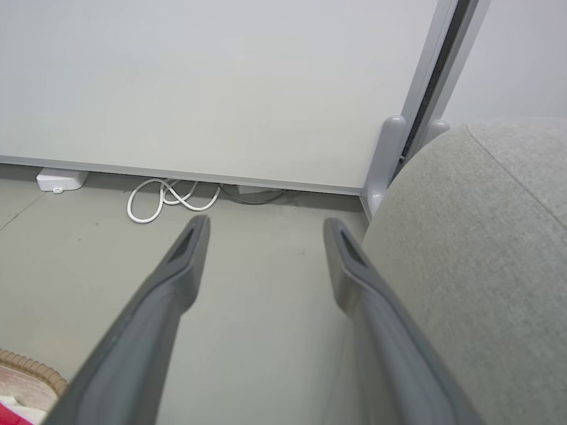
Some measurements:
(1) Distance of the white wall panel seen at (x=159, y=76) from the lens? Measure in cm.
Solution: 49.6 centimeters.
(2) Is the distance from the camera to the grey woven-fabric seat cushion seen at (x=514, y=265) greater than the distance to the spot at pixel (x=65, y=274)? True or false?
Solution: False.
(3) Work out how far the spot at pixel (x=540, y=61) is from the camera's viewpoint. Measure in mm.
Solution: 470 millimeters.
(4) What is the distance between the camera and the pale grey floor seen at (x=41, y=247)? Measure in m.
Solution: 0.516 meters.
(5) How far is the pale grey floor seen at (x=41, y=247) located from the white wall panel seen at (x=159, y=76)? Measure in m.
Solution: 0.392 meters.
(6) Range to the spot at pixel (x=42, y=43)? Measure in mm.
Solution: 460 millimeters.
